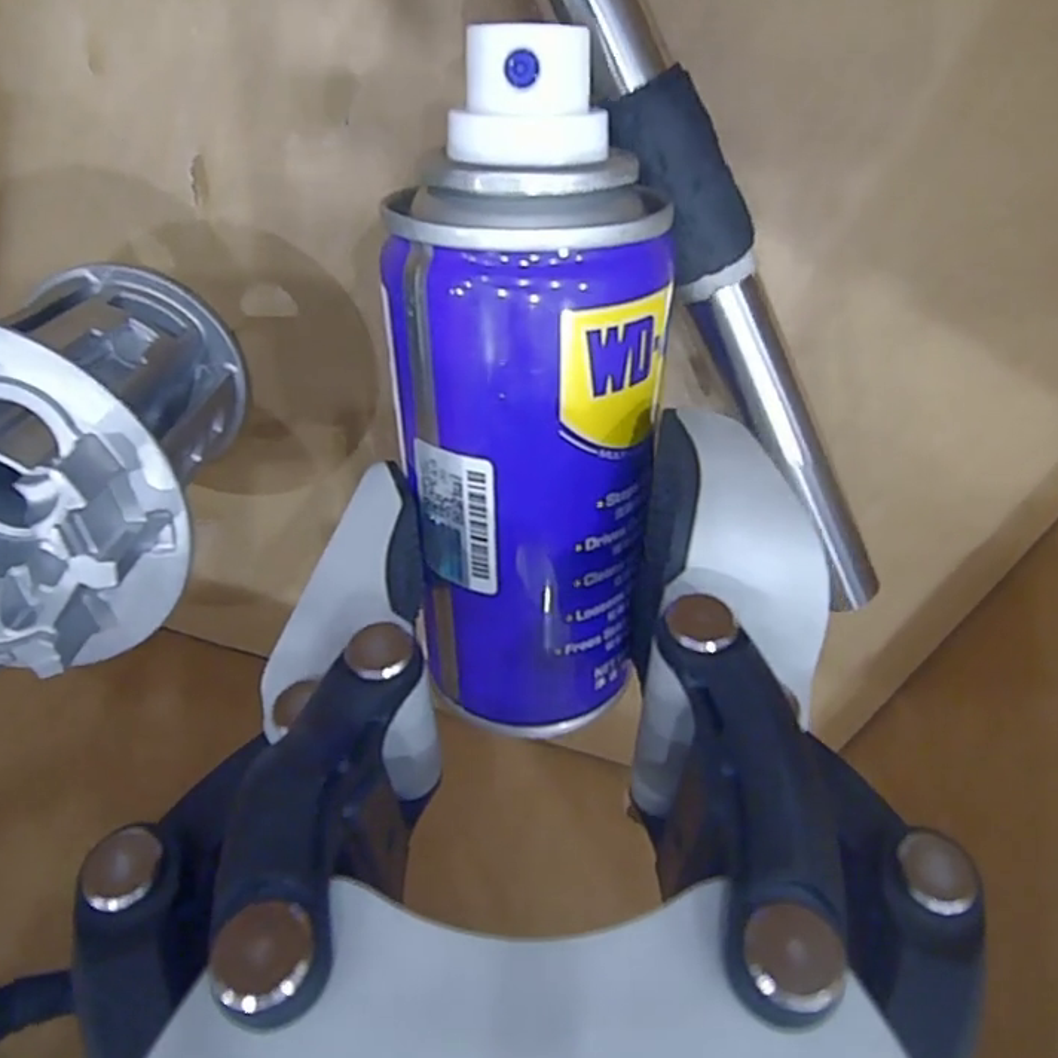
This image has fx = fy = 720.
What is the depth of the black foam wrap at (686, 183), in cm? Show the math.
Real size: about 3.3 cm
Edge pixels: (642, 87), (725, 268)
Size in the image = sqrt((725 - 642)^2 + (268 - 87)^2) = 199 px
Depth = focal length * real size / size in the image = 720 * 3.3 / 199 = 11.9 cm
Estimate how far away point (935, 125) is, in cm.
13.4
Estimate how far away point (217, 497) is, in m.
0.157
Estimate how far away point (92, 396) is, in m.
0.091
